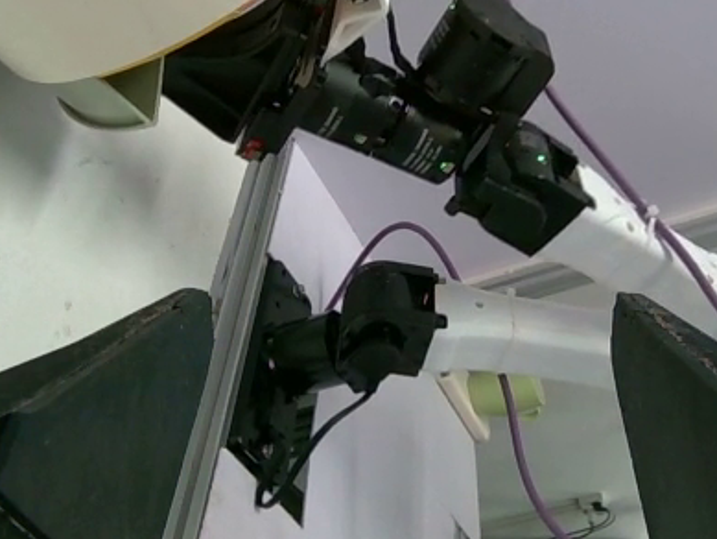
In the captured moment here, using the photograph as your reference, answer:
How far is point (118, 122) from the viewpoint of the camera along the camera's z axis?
15.53 inches

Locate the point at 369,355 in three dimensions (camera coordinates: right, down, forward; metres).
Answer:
(0.010, 0.064, 0.557)

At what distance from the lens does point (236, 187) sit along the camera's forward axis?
674 mm

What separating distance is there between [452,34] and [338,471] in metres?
0.441

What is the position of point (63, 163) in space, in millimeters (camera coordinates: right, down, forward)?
(-182, -67, 467)

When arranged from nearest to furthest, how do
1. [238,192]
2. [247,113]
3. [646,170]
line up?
1. [247,113]
2. [238,192]
3. [646,170]

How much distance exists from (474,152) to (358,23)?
0.116 meters

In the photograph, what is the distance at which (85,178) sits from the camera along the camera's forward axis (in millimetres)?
484

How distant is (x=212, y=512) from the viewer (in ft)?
1.655

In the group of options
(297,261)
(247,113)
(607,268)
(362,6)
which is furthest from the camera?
(297,261)

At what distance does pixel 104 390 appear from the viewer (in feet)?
0.352

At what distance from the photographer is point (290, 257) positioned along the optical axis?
0.731 metres

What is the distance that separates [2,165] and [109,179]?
90 millimetres

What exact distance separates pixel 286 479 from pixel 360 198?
1.284 ft

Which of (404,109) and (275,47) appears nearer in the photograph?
(275,47)

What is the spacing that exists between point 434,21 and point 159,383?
65.9cm

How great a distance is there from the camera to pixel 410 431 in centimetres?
91.5

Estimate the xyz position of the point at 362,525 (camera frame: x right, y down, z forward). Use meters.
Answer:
(0.005, 0.244, 0.712)

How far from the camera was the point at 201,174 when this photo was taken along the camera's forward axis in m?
0.623

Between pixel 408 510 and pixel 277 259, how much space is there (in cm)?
34.2

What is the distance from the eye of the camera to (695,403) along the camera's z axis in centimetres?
9.7

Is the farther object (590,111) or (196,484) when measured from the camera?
(590,111)

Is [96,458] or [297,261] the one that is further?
[297,261]
